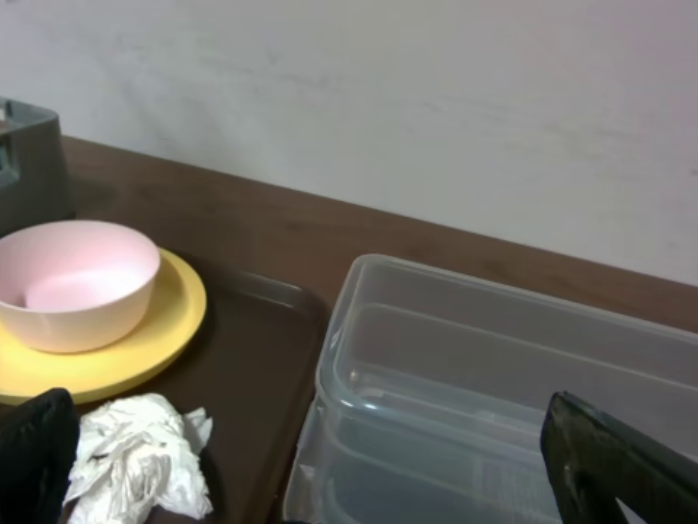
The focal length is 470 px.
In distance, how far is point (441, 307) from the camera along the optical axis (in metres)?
0.303

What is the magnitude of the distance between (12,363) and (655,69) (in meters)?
0.620

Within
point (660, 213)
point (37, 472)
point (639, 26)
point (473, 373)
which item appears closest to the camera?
point (37, 472)

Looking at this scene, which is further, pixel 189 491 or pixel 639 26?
pixel 639 26

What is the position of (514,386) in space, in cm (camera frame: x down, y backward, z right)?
(8.4, -33.1, 11.1)

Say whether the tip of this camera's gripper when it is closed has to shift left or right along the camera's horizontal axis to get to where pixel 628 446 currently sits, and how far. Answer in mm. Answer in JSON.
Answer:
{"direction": "right", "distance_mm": 52}

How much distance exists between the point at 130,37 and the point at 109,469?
537mm

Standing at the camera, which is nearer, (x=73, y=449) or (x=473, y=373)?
(x=73, y=449)

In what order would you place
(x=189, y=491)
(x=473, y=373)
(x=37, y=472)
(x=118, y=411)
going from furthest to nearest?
(x=473, y=373)
(x=118, y=411)
(x=189, y=491)
(x=37, y=472)

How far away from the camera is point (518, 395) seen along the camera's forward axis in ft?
1.098

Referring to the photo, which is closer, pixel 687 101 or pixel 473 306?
pixel 473 306

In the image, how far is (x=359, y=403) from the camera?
18.0 cm

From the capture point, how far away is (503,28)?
0.501m

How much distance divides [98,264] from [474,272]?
0.366 meters

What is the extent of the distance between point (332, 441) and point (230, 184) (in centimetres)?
45.4

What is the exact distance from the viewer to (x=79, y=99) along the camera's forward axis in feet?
1.999

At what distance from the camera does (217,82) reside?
57.1 cm

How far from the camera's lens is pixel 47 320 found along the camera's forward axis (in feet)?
0.881

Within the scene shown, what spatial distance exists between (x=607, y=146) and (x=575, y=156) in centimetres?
3.2

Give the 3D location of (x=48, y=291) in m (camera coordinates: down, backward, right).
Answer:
(0.023, -0.338, -0.229)

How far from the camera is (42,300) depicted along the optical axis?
331 mm

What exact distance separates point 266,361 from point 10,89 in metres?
0.598

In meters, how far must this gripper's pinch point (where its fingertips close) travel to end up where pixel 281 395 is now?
0.223

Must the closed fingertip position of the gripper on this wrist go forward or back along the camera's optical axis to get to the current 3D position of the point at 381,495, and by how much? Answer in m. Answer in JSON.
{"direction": "forward", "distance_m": 0.148}

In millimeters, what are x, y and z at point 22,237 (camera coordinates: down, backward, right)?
(-17, -320, -237)

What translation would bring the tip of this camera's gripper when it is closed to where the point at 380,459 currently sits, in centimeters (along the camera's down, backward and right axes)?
(5.0, -11.0, 2.2)

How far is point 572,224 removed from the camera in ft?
1.914
